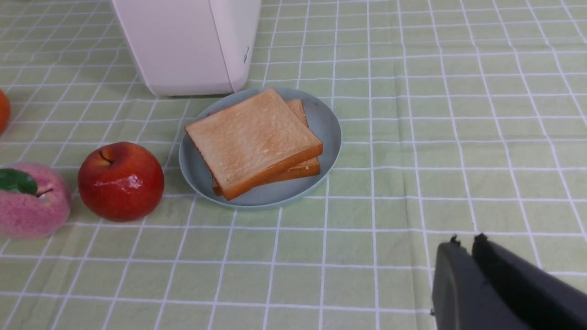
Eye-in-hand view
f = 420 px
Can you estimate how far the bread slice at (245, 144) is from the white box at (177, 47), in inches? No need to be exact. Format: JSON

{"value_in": 6}

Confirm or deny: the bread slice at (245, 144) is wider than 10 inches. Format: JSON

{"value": false}

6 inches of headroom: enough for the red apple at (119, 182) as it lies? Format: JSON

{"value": true}

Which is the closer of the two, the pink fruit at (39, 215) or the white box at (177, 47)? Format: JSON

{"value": "pink fruit"}

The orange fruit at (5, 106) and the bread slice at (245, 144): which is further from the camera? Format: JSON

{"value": "orange fruit"}

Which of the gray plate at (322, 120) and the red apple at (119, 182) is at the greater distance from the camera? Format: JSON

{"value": "gray plate"}

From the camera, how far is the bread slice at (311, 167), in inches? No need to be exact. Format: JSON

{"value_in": 17}

